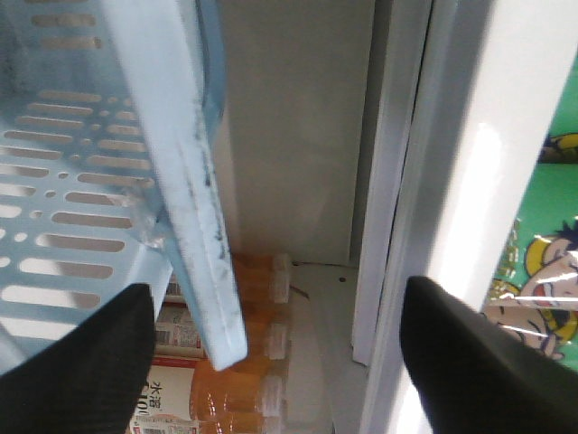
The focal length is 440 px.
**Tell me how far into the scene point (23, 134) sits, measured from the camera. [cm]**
32 cm

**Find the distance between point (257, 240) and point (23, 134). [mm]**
384 mm

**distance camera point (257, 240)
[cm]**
65 cm

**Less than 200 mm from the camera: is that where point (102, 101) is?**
nope

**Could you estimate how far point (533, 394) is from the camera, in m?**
0.07 m

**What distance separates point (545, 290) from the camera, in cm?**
19 cm

